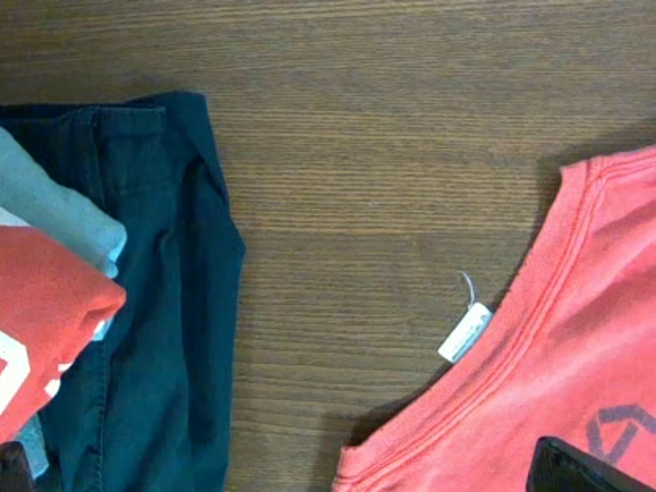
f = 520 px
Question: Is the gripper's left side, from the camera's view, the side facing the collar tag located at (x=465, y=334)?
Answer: No.

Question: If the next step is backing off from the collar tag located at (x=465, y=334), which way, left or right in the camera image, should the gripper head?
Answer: Left.

